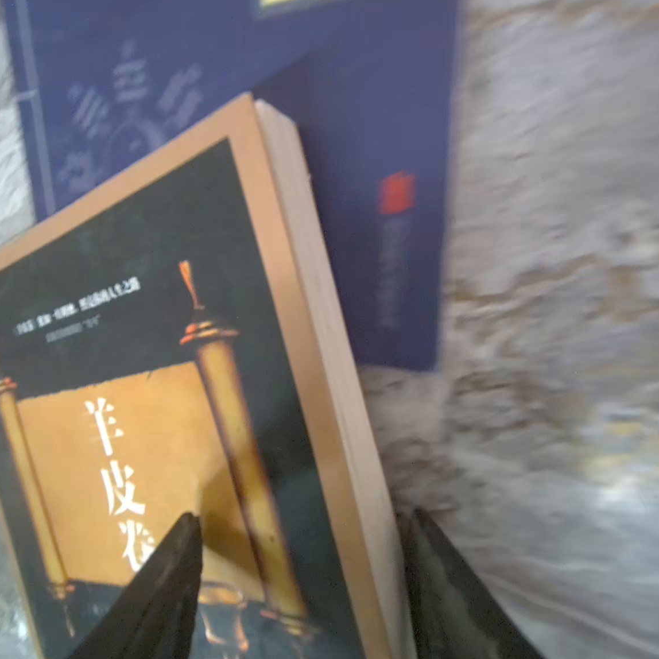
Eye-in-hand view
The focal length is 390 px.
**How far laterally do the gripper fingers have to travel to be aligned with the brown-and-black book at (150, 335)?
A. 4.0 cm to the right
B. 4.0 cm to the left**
B. 4.0 cm to the left

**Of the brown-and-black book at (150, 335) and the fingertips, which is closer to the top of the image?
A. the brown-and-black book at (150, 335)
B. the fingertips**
A. the brown-and-black book at (150, 335)

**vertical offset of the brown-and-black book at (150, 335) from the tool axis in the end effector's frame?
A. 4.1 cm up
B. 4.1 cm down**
A. 4.1 cm up

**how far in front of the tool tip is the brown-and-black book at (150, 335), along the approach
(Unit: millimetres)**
21 mm.

